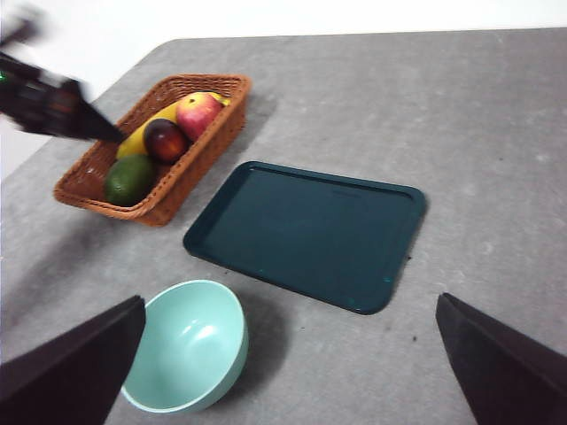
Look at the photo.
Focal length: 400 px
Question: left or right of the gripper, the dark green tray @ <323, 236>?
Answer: right

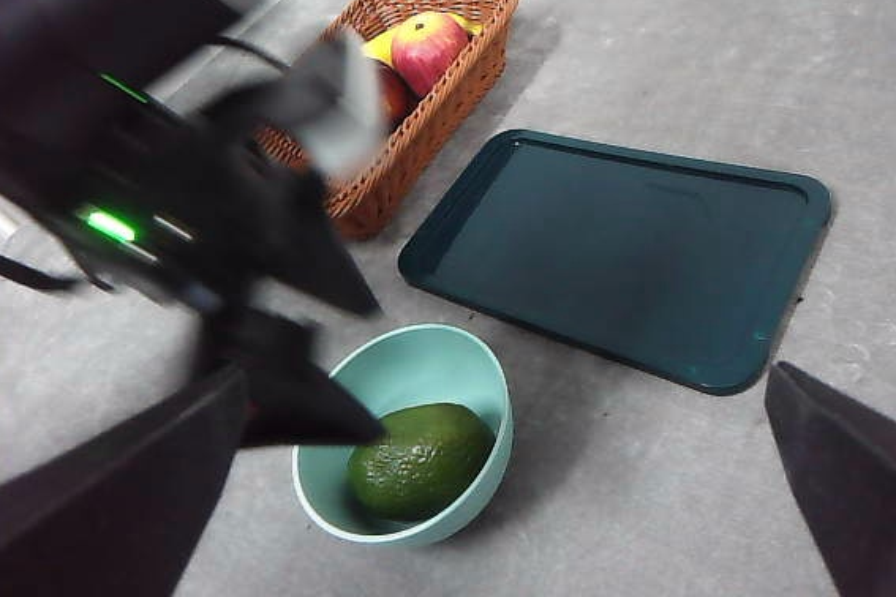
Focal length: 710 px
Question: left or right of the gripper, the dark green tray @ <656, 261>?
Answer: right

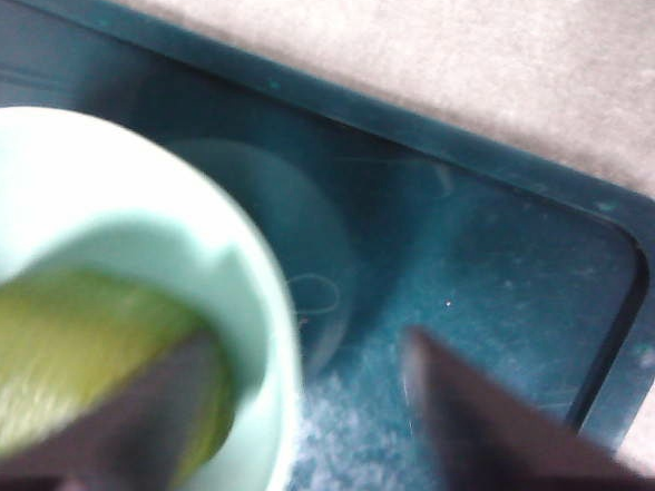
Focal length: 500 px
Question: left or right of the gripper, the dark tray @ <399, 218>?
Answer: right

